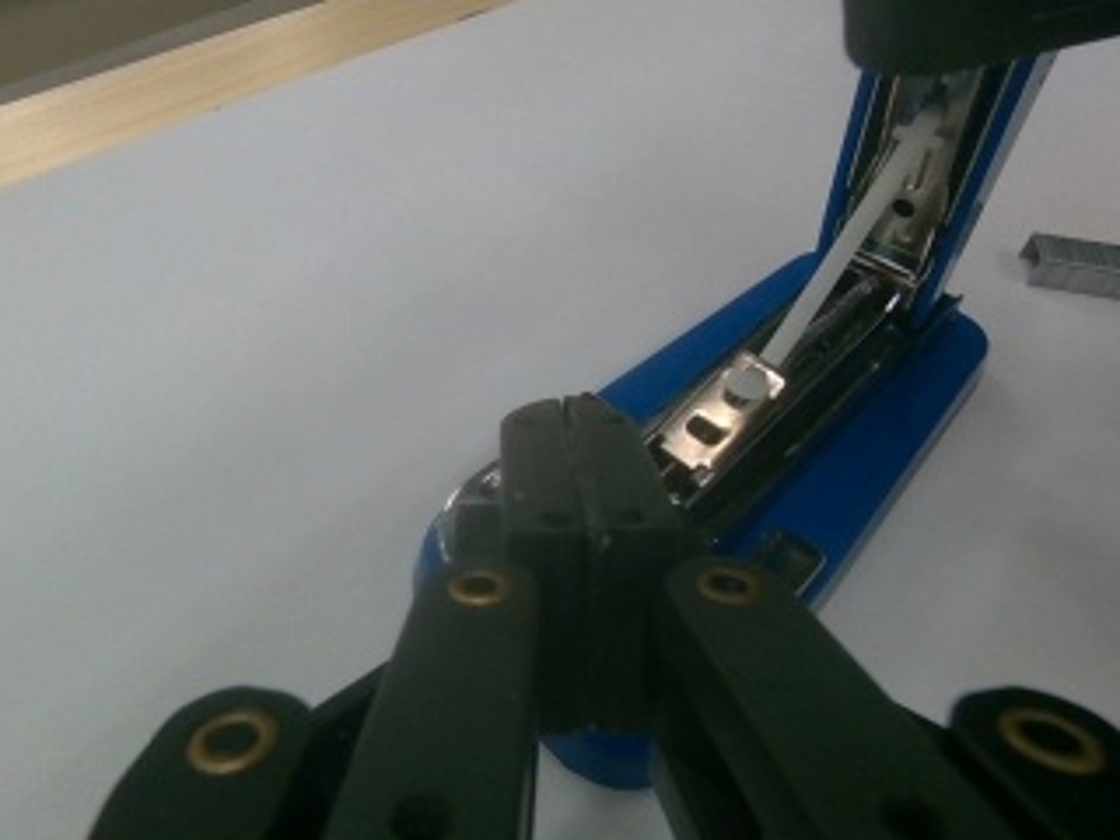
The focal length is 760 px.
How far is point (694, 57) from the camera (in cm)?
27.9
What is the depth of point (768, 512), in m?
0.132
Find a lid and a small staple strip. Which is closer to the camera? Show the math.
Lid: pixel (953, 159), depth ≈ 13.0 cm
Small staple strip: pixel (1083, 264), depth ≈ 19.0 cm
Depths: 13.0 < 19.0
Closer: lid
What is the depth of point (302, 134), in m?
0.240
